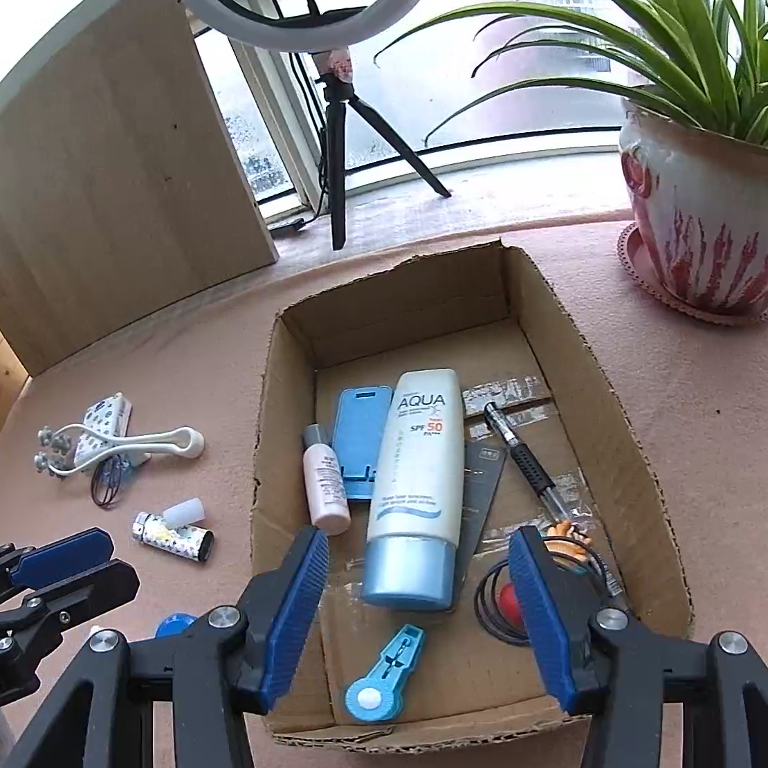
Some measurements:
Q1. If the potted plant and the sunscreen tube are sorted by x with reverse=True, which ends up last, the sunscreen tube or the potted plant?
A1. The sunscreen tube.

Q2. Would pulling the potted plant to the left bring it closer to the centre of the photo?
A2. Yes.

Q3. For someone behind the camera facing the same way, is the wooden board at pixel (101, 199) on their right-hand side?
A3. No.

